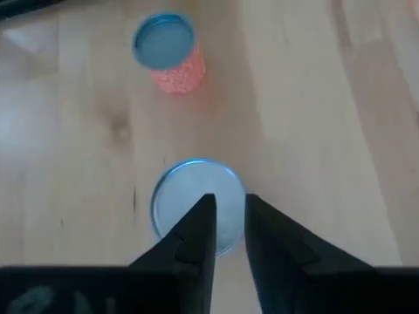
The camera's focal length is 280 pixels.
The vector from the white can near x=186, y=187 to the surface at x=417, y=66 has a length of 25cm.
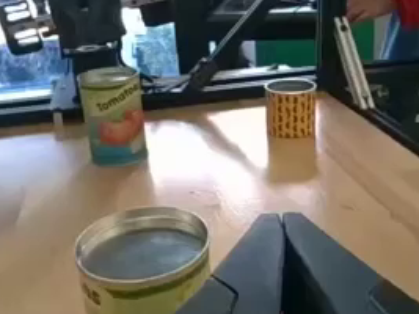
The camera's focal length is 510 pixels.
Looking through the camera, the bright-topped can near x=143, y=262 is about 24cm away.
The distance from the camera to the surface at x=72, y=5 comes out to 51cm.
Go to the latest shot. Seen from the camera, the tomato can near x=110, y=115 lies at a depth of 56cm.
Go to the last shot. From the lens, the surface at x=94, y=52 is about 69cm away.
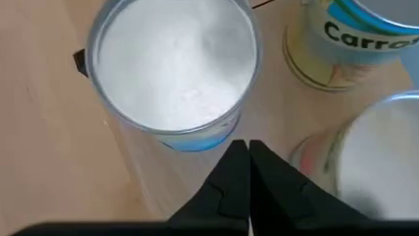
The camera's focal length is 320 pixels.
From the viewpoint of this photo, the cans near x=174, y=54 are 12cm away.
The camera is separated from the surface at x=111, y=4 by 12cm.
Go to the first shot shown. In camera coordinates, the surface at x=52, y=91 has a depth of 35cm.
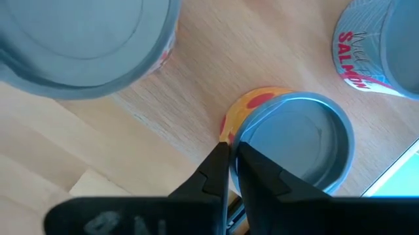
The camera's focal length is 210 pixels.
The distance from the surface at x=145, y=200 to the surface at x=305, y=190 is 5cm.
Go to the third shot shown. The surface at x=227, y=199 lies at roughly 7cm from the camera.
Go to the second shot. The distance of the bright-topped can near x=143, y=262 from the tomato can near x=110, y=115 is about 34cm.
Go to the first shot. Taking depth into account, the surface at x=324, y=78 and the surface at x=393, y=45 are 7cm apart.
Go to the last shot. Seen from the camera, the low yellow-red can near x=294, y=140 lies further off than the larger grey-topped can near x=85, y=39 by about 5cm.
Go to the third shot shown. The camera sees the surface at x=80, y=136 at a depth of 37cm.
